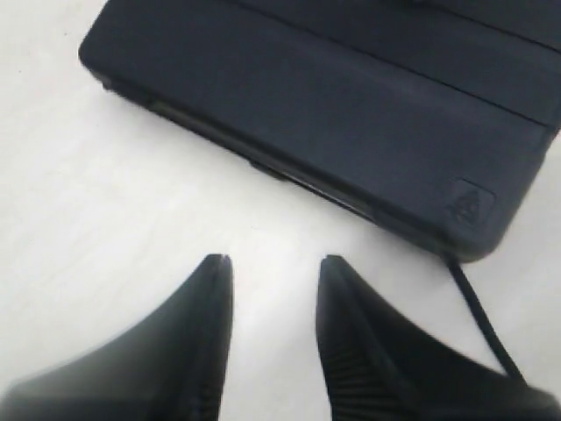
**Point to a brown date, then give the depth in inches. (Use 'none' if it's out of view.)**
none

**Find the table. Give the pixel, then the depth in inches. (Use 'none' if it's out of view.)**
[106, 202], 12.0 inches

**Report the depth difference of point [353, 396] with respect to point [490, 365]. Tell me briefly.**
Approximately -6.8 inches.

